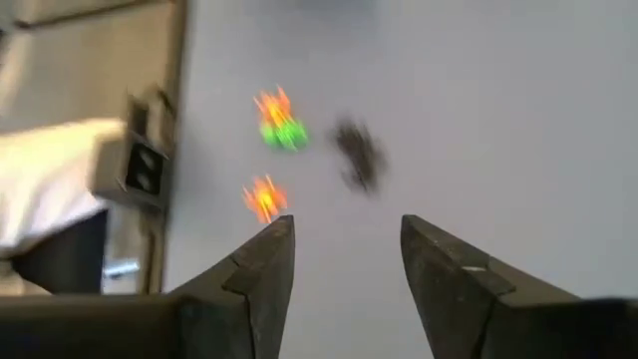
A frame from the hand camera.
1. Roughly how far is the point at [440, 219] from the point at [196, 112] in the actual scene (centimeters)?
22 centimeters
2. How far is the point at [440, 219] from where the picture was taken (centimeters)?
22 centimeters
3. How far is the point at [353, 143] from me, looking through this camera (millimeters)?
247 millimeters
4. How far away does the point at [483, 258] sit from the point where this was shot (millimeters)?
72 millimeters
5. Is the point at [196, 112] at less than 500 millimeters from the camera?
Yes
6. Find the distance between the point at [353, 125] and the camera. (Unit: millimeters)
252 millimeters
